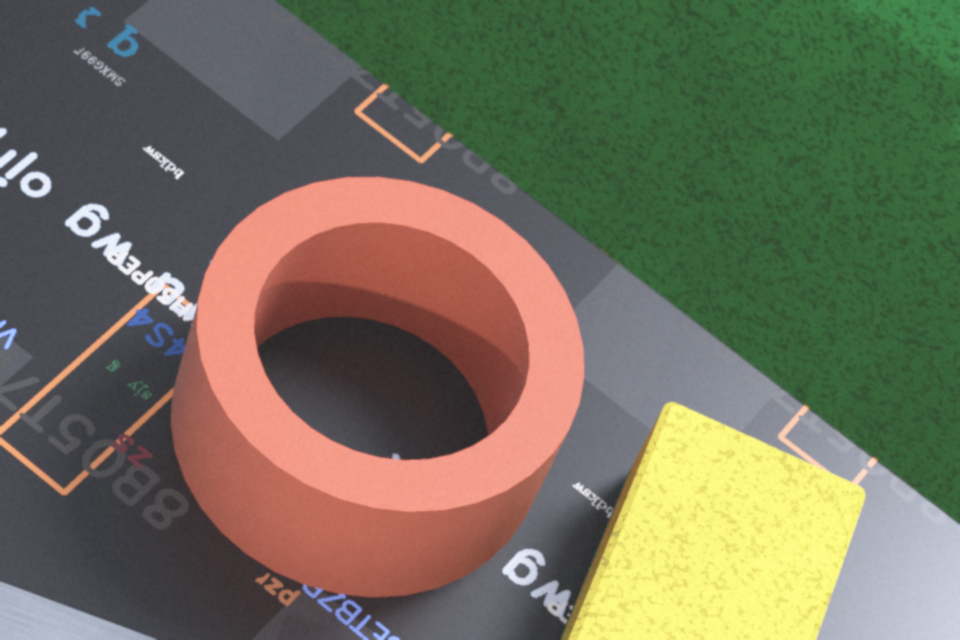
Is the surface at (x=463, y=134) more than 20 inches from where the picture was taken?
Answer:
Yes
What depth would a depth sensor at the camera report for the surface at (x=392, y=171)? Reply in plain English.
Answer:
34.9 inches, roughly.
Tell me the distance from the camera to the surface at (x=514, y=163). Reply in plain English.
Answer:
It's roughly 49.6 inches from the lens.
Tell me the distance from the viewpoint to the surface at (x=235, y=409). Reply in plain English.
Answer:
Estimated at 30.4 inches.
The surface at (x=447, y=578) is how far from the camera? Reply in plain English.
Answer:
Depth: 31.9 inches.
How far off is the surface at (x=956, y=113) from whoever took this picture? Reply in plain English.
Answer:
Approximately 42.6 inches.
